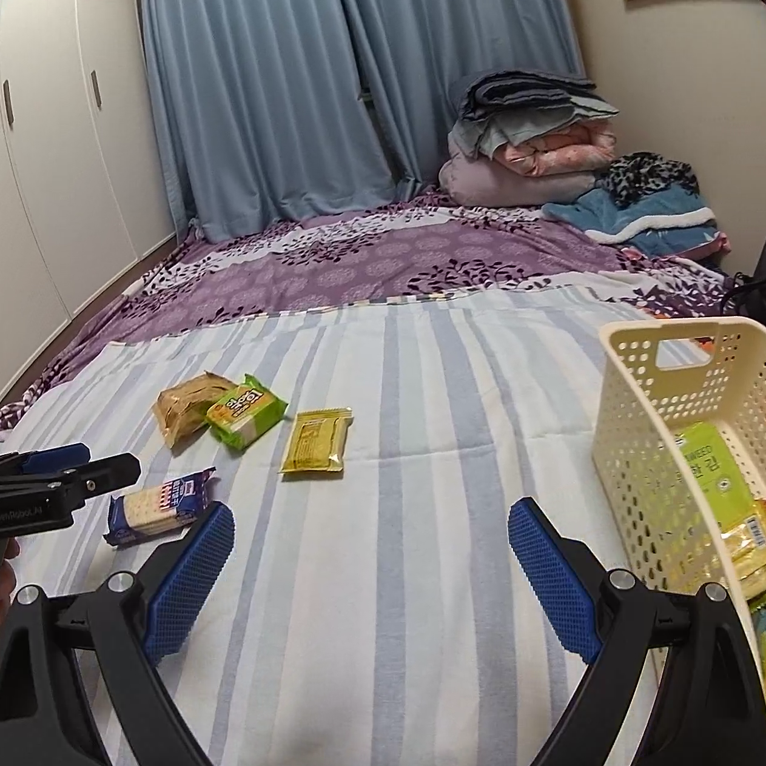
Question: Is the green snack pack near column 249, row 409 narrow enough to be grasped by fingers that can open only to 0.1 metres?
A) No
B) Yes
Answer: B)

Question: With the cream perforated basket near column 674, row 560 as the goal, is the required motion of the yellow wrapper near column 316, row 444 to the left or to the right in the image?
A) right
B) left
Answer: A)

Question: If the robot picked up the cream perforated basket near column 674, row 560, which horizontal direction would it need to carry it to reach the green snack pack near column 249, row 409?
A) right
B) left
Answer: B)

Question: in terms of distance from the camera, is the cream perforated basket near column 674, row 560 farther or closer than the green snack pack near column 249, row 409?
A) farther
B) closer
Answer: B)

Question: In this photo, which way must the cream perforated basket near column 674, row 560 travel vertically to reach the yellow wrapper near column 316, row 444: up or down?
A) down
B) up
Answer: B)

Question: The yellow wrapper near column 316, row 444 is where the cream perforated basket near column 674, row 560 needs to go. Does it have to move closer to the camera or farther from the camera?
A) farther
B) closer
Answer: A)

